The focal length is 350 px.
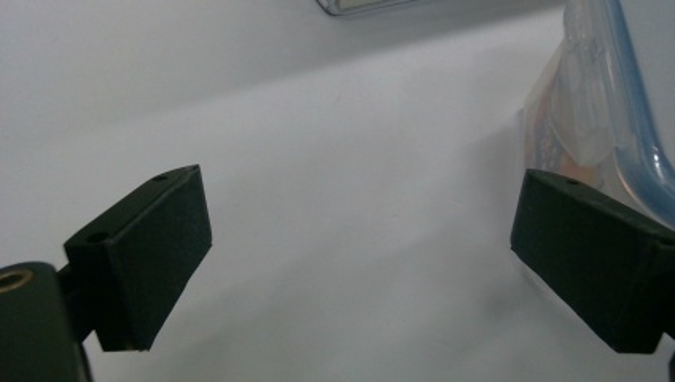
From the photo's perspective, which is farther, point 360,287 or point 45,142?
point 45,142

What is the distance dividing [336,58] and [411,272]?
13.3 cm

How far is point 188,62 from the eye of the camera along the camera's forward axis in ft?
0.637

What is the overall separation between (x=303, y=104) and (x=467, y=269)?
4.42 inches

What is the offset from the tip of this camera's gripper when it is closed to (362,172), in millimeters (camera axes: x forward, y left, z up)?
(48, -1, 10)

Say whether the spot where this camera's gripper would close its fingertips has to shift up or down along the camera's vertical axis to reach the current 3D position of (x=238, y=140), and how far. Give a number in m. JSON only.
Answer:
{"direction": "up", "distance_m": 0.026}

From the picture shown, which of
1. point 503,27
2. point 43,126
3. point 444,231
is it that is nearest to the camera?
point 444,231

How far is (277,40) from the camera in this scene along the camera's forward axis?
20.8cm

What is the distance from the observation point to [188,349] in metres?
0.115

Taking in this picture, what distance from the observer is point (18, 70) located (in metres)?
0.185

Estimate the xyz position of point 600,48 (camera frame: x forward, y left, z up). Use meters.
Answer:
(0.108, -0.083, 0.045)

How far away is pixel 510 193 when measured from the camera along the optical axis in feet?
0.516

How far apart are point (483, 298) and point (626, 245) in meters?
0.072

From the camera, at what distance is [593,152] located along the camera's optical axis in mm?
89

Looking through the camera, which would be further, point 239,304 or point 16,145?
point 16,145

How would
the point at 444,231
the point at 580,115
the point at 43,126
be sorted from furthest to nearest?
the point at 43,126 > the point at 444,231 > the point at 580,115

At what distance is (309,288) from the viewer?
0.129 meters

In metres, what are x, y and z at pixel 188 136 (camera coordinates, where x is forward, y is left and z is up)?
(0.166, 0.072, 0.027)

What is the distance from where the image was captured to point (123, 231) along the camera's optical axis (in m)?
0.065

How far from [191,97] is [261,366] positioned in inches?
5.34

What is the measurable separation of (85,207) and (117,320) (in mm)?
101

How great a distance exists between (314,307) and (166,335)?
51 millimetres

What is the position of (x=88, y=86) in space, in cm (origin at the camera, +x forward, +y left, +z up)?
(18.1, 13.2, 5.5)

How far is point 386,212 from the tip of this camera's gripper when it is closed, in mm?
39

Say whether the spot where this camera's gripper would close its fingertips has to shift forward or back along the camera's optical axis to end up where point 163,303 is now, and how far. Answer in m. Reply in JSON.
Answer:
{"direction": "back", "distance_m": 0.035}

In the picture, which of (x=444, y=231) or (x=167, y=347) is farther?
(x=444, y=231)

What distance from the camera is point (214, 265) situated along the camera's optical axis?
0.132 meters
